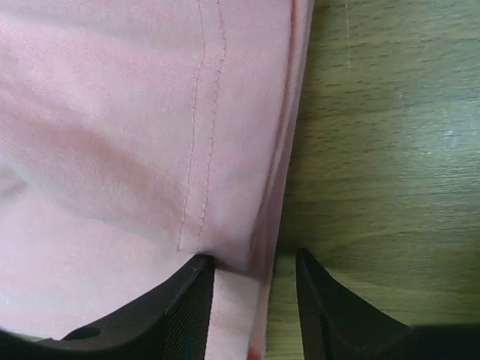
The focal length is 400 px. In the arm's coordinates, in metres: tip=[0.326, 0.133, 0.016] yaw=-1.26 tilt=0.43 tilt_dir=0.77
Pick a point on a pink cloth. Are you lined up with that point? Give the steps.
Pink cloth: at (120, 91)
Going straight down, the gripper lands at: (253, 256)
Error right in the image: about -0.041 m
Error up in the image: about 0.060 m
Image right, in the arm's axes = (cos(yaw), sin(yaw)) = (cos(-1.26), sin(-1.26)) = (0.306, -0.952)
Image up, in the arm's axes = (-sin(yaw), cos(yaw)) = (0.952, 0.306)
Move = error right * image right + error up * image up = -0.041 * (0.306, -0.952) + 0.060 * (0.952, 0.306) = (0.045, 0.057) m
Target = tip + move = (0.326, 0.133) + (0.045, 0.057) = (0.371, 0.190) m
Length of the move = sqrt(0.045^2 + 0.057^2) = 0.073 m
Lined up (within 0.02 m)? 0.073 >= 0.02, so no
